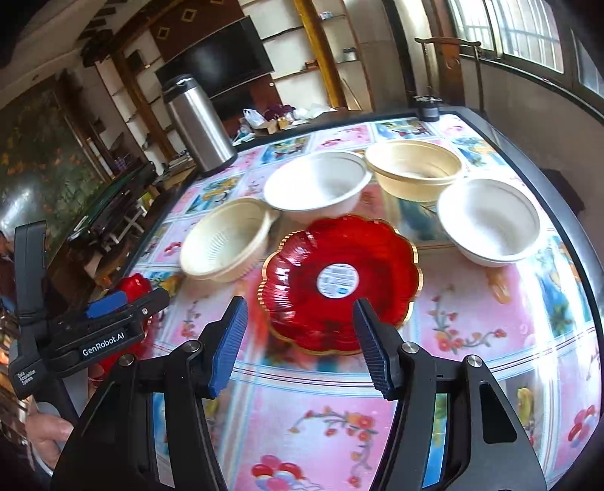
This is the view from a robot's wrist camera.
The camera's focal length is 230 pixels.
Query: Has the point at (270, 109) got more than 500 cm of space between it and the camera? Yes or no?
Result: No.
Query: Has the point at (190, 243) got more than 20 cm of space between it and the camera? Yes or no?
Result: Yes.
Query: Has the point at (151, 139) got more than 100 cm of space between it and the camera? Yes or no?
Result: Yes.
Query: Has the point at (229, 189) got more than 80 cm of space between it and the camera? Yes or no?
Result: No.
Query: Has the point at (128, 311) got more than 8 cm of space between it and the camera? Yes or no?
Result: Yes.
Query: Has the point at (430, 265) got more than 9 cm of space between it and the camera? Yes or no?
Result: Yes.
